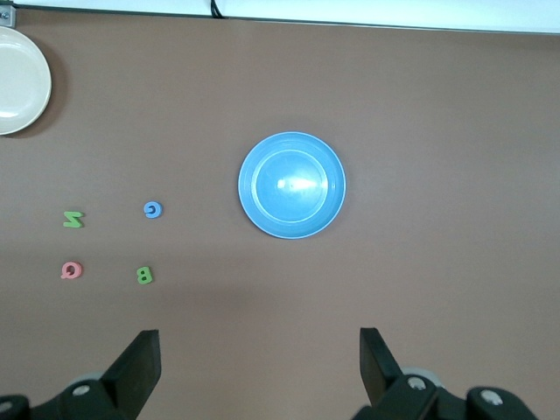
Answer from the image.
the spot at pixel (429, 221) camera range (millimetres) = 653
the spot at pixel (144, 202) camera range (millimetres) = 649
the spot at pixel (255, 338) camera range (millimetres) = 652
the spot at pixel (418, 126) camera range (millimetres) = 653
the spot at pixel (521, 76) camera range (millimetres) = 653
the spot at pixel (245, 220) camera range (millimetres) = 651
